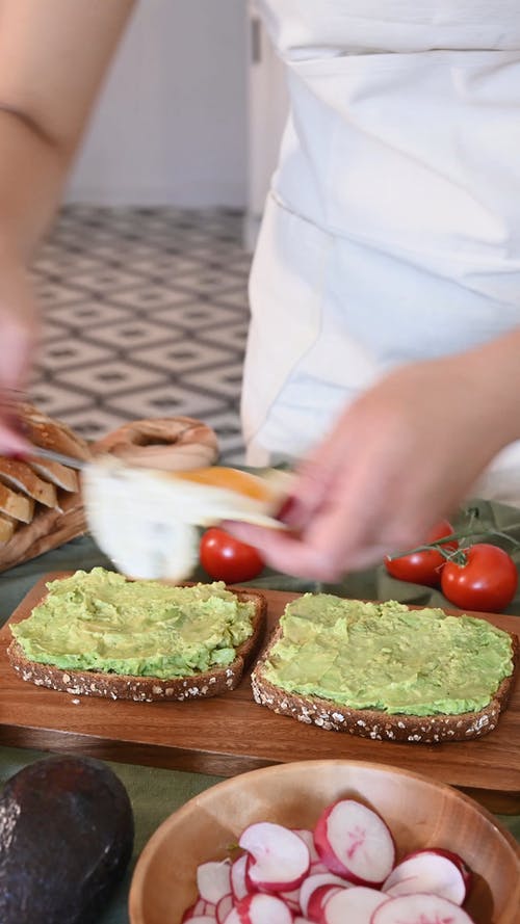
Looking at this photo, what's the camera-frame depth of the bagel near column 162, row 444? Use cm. 117.3 cm.
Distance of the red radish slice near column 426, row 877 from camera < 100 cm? Yep.
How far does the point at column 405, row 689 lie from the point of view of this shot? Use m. 0.865 m.
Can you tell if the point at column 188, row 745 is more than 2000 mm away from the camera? Nope.
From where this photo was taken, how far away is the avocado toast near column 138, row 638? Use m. 0.905 m.
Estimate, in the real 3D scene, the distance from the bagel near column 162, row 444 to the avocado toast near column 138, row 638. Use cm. 28.7 cm.
